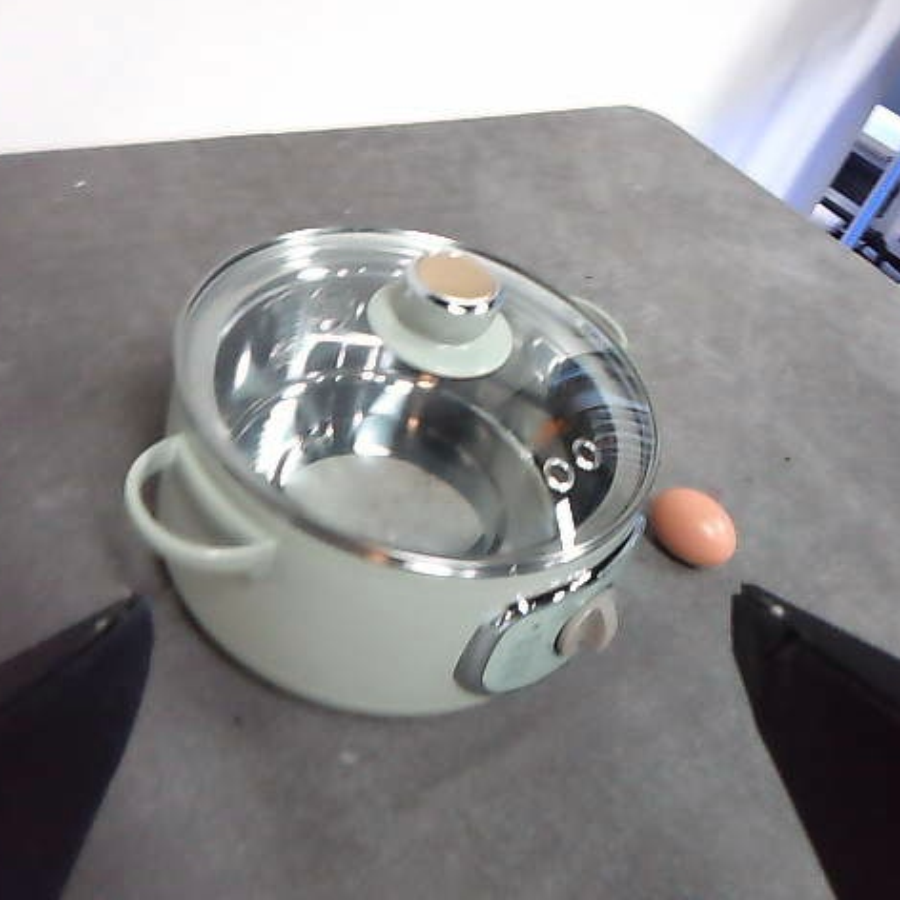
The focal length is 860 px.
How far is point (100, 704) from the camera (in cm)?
11.3
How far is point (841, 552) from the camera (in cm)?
61.3
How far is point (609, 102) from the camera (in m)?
1.112
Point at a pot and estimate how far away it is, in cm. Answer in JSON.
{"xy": [374, 595], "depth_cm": 34.6}
